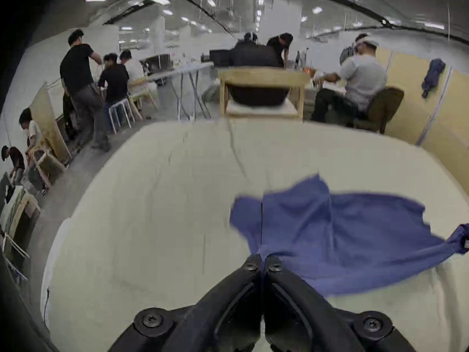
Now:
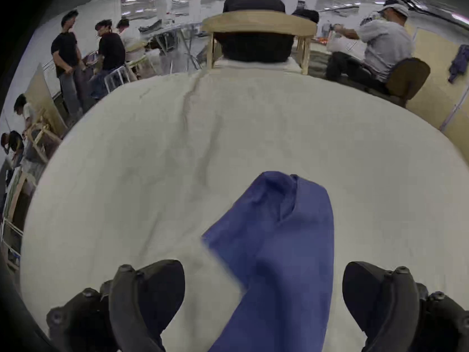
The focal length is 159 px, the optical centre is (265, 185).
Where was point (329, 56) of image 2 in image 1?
[316, 93]
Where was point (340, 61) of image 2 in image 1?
[326, 98]
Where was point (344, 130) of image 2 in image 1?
[341, 167]
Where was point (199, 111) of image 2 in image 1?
[251, 160]
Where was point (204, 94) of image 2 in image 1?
[246, 146]
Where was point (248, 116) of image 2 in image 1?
[285, 164]
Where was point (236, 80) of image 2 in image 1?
[262, 132]
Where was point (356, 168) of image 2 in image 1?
[351, 190]
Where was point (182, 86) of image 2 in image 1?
[222, 136]
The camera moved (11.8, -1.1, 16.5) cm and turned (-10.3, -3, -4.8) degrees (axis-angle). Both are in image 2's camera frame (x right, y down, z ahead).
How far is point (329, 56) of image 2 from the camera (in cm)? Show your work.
Same point in image 1: (316, 93)
Lens distortion: too large to triangulate
Estimated depth ≈ 106.4 cm
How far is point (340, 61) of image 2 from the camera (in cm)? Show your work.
Same point in image 1: (326, 98)
Lens distortion: too large to triangulate
Estimated depth ≈ 98.0 cm
